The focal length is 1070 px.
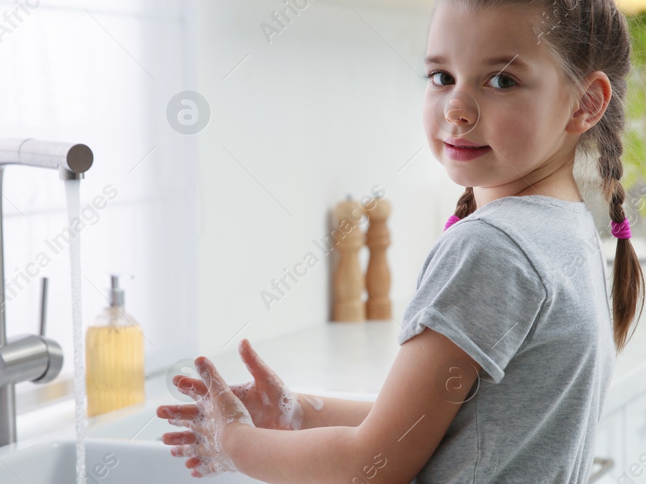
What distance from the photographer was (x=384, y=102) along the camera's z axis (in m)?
2.17

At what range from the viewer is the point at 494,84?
840 mm

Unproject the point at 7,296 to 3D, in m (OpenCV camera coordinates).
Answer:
(-0.39, 0.07, 1.33)

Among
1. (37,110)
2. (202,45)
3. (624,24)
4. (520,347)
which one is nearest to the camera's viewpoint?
(520,347)

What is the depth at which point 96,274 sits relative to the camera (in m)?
1.48

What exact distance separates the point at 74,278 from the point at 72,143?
0.45ft

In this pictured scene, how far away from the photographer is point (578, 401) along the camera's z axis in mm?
836

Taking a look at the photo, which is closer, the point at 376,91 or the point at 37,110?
the point at 37,110

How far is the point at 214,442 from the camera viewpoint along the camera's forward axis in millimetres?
887

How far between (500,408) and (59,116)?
82cm

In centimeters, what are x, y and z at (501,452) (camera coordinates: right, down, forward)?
(14, 16, 81)

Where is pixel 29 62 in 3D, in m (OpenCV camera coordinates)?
(-0.37, -0.23, 1.35)

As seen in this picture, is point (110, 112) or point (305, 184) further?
point (305, 184)

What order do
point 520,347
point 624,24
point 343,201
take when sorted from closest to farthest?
point 520,347 → point 624,24 → point 343,201

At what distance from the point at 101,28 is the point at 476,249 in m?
0.87

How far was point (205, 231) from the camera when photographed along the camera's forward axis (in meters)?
1.66

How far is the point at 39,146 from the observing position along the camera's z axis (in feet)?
3.52

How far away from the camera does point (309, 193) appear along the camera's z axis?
6.31 feet

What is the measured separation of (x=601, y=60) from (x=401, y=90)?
134cm

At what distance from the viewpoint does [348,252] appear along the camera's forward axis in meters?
2.00

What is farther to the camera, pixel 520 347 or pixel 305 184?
pixel 305 184

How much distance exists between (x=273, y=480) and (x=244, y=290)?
932 mm

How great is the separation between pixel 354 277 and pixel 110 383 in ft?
2.54
